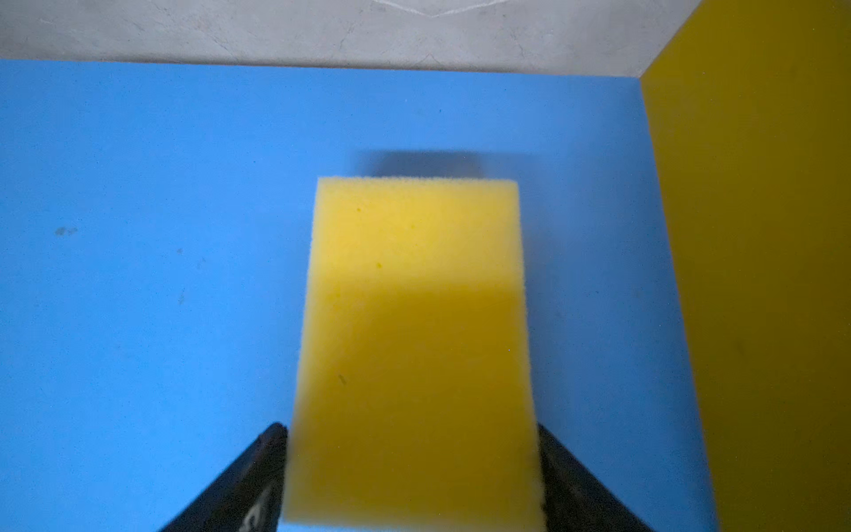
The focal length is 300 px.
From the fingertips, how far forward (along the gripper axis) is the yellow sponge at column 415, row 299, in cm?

approximately 1.5 centimetres

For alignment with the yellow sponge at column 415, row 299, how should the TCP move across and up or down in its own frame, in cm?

0.4 centimetres to the right, 3.8 centimetres up

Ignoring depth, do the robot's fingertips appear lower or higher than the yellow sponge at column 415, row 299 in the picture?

lower

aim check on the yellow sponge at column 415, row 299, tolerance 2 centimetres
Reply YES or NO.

NO

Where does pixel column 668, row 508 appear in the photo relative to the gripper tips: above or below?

below

